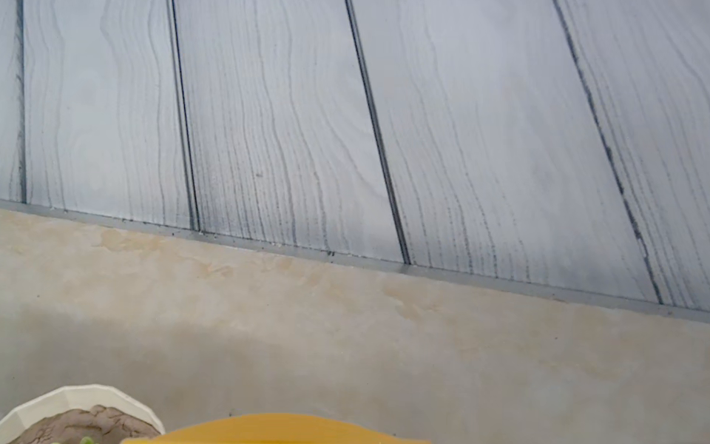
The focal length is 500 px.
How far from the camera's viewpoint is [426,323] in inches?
18.85

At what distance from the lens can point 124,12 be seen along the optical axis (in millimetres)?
434

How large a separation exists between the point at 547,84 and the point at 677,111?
0.087 meters

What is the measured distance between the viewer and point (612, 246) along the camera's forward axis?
45.9 cm

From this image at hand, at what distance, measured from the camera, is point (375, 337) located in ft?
1.524

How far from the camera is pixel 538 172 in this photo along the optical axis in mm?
439

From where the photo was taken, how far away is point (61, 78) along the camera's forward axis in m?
0.470

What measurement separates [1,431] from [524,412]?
1.295 ft

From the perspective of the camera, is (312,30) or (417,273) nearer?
(312,30)

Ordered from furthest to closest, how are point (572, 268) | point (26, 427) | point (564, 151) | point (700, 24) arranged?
point (572, 268) > point (564, 151) > point (700, 24) > point (26, 427)

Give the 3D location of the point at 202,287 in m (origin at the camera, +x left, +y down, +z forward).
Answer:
(0.158, 0.063, 0.493)

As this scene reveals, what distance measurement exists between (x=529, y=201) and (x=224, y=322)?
28.8cm

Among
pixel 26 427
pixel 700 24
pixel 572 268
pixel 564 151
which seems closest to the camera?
pixel 26 427

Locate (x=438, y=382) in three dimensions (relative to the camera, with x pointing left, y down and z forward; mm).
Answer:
(-72, 134, 438)

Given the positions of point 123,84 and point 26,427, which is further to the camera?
point 123,84

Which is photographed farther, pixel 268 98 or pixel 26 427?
pixel 268 98

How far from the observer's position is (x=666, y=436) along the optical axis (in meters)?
0.416

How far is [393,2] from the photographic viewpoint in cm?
40.3

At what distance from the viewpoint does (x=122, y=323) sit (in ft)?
1.512

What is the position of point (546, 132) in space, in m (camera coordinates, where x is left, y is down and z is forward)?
(-0.140, -0.057, 0.426)

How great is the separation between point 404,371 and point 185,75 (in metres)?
0.309

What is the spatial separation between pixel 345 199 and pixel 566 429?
26.3 cm

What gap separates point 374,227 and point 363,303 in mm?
69
